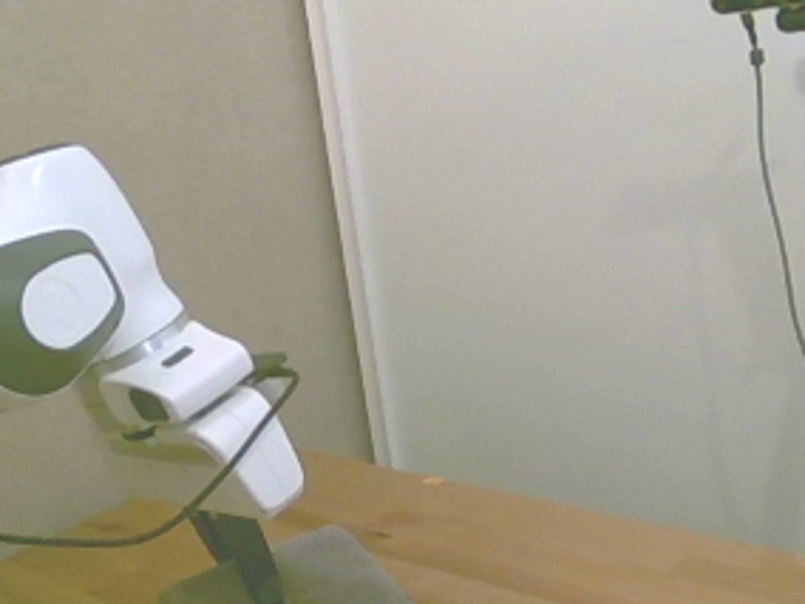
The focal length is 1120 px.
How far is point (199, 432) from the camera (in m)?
0.665
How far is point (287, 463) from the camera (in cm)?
68.5
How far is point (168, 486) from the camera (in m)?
0.758
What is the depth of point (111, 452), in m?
0.798
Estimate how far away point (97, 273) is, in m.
0.643
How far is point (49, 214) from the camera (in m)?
0.647
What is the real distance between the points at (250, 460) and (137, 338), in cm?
10.4
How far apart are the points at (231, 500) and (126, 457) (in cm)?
12.3
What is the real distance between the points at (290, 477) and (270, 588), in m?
0.132
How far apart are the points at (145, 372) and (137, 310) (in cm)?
3.9
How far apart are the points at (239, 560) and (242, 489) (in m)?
0.101
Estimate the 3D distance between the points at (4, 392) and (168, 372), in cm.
10.5
